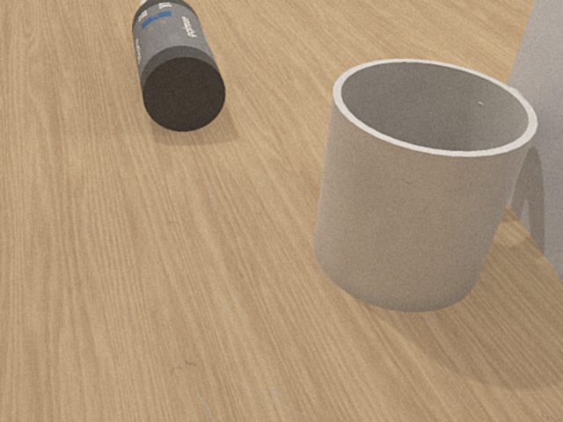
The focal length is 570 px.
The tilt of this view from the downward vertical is 51°.
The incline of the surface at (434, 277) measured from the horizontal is 90°.
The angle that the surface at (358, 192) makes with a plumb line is 0°.
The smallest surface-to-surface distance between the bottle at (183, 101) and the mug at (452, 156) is 95mm.
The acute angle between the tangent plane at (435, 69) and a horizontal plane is 90°.
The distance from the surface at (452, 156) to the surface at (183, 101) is 182mm.
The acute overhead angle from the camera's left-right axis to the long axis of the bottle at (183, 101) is 75°.
